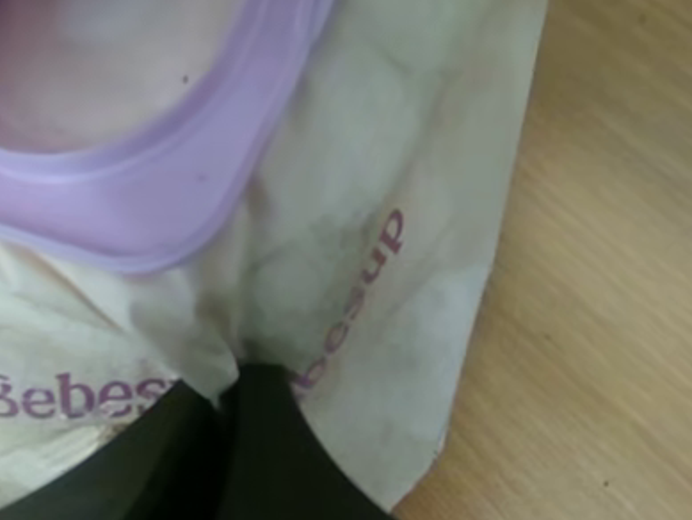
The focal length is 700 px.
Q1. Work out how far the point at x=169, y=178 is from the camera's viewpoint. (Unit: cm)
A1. 9.6 centimetres

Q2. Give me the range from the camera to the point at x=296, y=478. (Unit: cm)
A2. 8.2 centimetres

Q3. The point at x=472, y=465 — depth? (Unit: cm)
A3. 14.6 centimetres

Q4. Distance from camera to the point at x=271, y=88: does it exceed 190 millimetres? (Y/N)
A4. N

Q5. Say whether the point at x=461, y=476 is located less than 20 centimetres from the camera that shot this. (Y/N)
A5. Y

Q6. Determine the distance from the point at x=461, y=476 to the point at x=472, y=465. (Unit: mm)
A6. 3 millimetres

